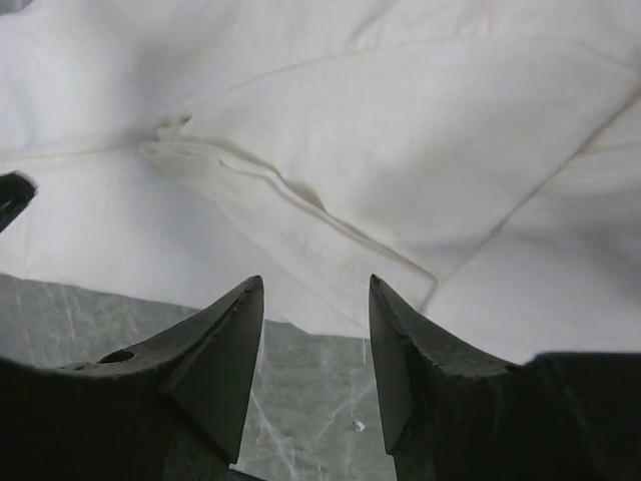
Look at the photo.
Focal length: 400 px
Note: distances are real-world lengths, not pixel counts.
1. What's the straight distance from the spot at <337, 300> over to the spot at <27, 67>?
33.7 cm
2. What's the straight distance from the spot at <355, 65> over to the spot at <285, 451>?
27.3 cm
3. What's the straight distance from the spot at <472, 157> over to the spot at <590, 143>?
4.3 cm
